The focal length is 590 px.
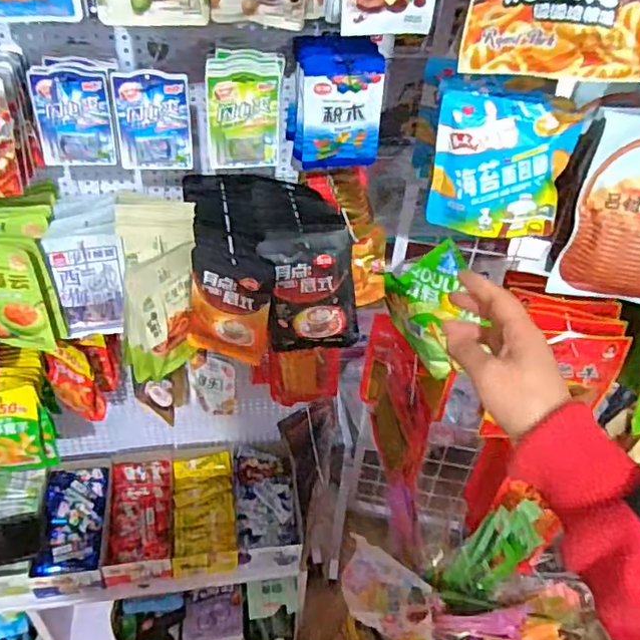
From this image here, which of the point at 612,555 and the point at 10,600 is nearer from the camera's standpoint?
the point at 612,555

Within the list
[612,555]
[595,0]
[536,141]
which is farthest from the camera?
[536,141]

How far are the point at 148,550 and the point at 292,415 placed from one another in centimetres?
37.5

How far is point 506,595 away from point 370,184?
0.880 m

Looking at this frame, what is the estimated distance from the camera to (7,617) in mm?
1062

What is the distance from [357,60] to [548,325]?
473mm

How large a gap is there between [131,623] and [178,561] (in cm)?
19.3

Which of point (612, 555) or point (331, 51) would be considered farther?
point (331, 51)

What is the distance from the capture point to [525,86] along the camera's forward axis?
73.1cm

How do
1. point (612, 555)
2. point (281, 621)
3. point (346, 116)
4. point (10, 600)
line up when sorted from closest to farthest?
point (612, 555) < point (346, 116) < point (10, 600) < point (281, 621)

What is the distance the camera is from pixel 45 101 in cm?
63.3

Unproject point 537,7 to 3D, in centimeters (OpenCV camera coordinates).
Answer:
(20.0, -28.8, 52.8)

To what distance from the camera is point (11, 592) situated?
104.4 centimetres

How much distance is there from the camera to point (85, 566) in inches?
41.54

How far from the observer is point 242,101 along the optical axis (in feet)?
2.116

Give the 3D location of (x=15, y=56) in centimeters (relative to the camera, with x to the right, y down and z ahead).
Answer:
(-34.8, -30.1, 64.5)

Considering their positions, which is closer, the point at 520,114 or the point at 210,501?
the point at 520,114

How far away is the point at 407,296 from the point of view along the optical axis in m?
0.855

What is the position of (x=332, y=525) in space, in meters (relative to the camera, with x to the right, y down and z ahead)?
(0.030, 0.501, 1.471)

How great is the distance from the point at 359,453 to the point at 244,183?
783 mm

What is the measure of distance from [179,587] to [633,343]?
2.849 feet

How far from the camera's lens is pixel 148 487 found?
46.20 inches

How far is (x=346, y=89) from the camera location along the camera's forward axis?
70.3 centimetres
